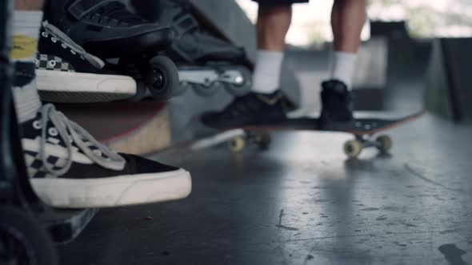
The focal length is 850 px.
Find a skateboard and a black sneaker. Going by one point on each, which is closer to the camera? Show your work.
Skateboard: pixel (310, 124), depth ~ 272.1 cm
Black sneaker: pixel (90, 168), depth ~ 141.1 cm
Compare the depths: 141.1 < 272.1
Answer: black sneaker
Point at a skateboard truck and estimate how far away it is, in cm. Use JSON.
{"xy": [366, 144], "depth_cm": 272.1}
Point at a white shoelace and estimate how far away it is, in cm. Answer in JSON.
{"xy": [75, 138], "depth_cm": 142.2}
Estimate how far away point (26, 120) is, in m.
1.384
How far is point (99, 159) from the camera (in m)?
1.420
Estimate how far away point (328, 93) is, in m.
2.612
